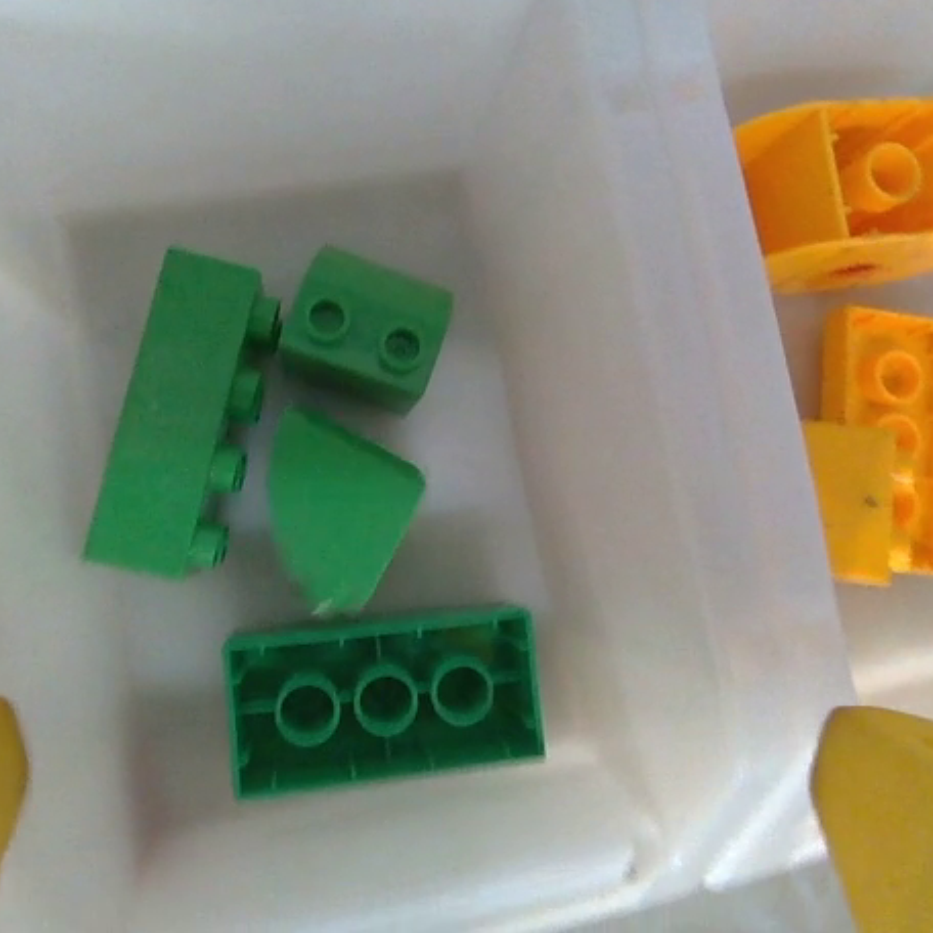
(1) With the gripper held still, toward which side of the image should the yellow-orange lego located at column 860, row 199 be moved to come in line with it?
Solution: Left
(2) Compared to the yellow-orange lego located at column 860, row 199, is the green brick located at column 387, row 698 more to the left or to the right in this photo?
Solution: Left
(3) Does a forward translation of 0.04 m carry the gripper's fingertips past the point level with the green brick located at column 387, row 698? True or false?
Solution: False
